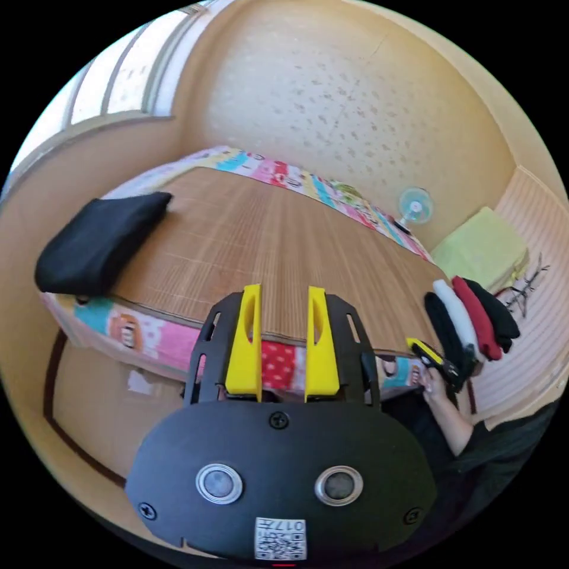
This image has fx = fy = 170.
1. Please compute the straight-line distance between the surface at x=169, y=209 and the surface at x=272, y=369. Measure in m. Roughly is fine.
0.54 m
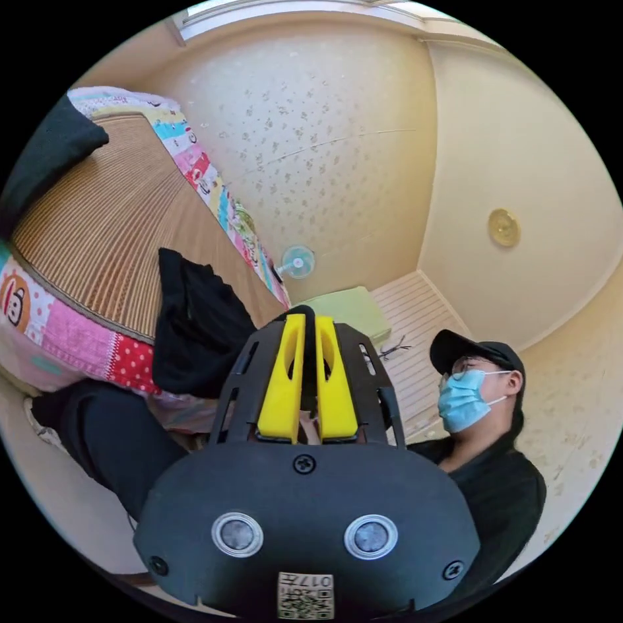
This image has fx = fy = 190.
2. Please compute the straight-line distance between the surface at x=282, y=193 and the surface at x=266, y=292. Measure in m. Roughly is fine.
1.03 m
